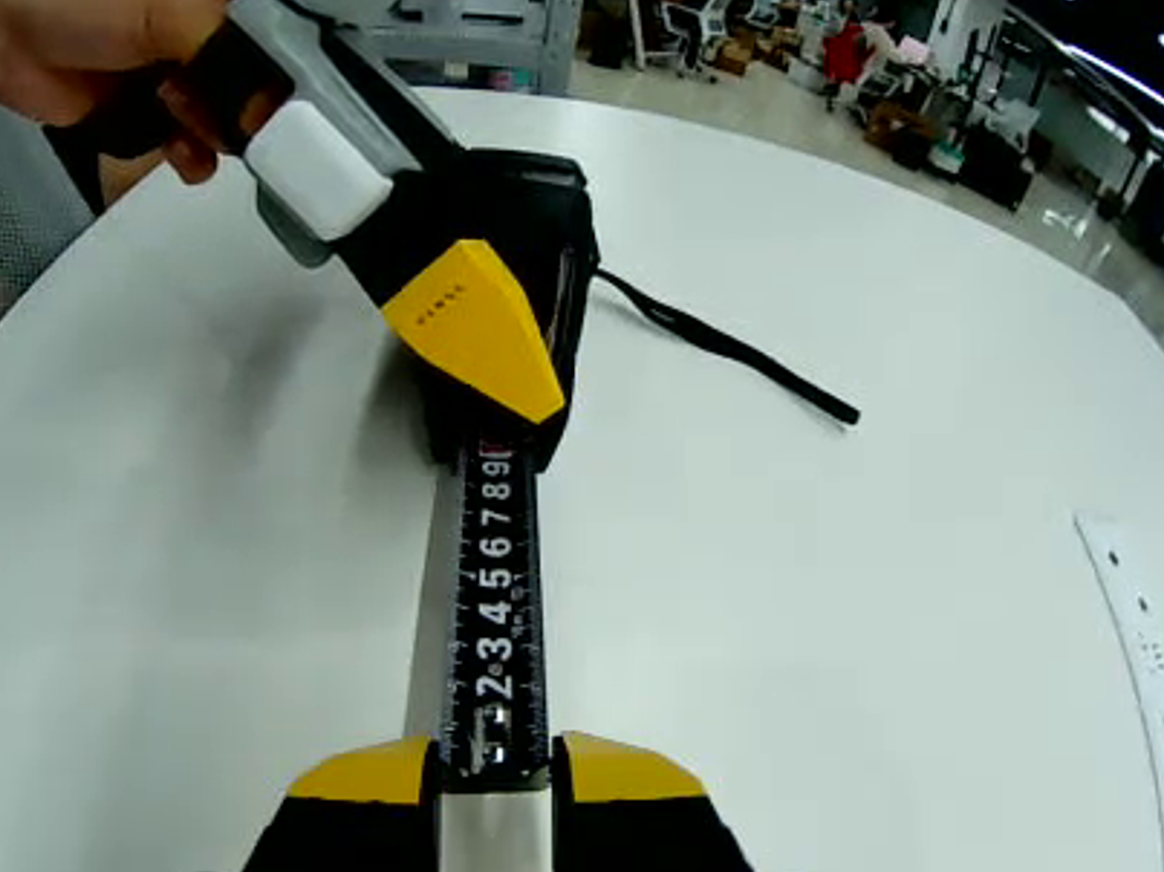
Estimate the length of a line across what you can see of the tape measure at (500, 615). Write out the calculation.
True size ≈ 2.0 cm
Edge pixels: (452, 615), (541, 615)
Apparent size = 541 - 452 = 89 px
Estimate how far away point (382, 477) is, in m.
0.20
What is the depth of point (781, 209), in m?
0.40
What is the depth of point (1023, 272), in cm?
46.3
